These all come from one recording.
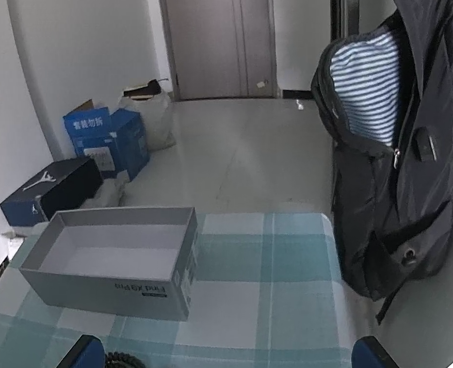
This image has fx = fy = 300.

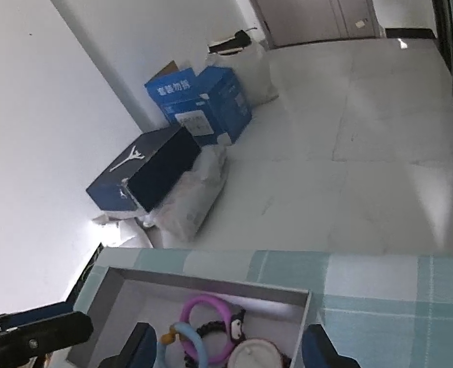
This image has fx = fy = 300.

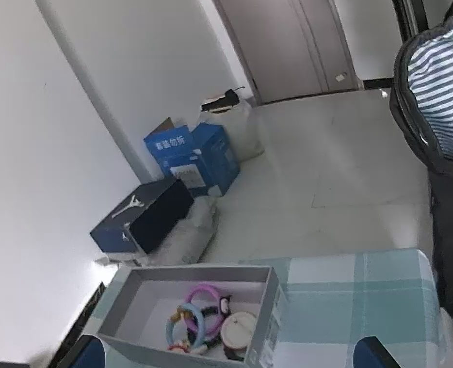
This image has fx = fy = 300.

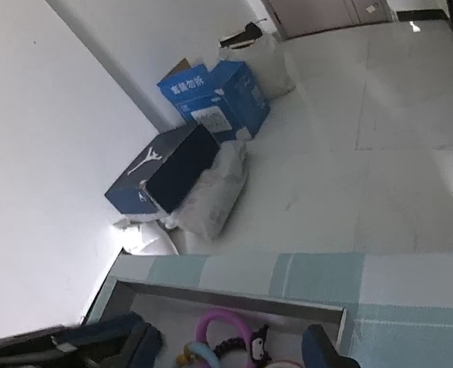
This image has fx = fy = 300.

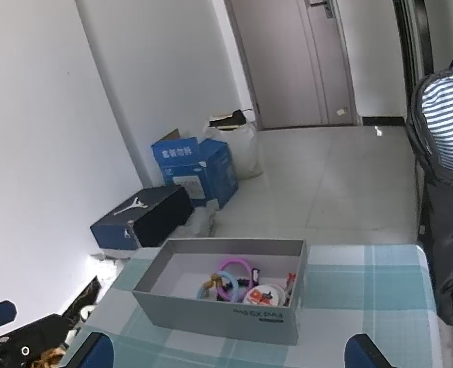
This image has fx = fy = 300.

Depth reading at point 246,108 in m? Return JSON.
{"answer_m": 2.49}
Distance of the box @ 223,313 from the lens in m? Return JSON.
{"answer_m": 0.27}
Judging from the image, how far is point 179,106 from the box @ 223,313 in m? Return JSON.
{"answer_m": 1.57}
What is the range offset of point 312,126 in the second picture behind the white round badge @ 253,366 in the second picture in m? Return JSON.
{"answer_m": 0.98}
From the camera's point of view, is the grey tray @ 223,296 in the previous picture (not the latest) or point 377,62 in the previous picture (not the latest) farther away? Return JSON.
{"answer": "point 377,62 in the previous picture (not the latest)"}
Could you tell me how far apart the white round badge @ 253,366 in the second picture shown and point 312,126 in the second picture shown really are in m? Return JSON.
{"answer_m": 1.09}
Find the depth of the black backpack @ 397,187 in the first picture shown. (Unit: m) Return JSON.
{"answer_m": 0.31}
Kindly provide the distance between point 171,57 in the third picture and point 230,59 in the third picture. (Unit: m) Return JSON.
{"answer_m": 0.73}
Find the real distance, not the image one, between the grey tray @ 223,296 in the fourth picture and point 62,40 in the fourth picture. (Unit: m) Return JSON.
{"answer_m": 1.10}
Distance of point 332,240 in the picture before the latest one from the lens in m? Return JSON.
{"answer_m": 0.71}
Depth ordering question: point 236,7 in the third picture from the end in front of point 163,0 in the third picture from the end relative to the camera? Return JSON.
{"answer": false}
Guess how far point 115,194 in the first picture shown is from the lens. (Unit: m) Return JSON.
{"answer_m": 1.12}
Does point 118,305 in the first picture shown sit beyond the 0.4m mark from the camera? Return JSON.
{"answer": false}
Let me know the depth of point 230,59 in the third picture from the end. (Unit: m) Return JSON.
{"answer_m": 2.26}
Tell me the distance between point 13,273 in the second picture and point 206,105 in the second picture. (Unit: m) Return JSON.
{"answer_m": 0.92}
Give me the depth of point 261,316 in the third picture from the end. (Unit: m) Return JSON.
{"answer_m": 0.22}
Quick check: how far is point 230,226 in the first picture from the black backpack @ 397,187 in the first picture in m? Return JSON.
{"answer_m": 0.21}
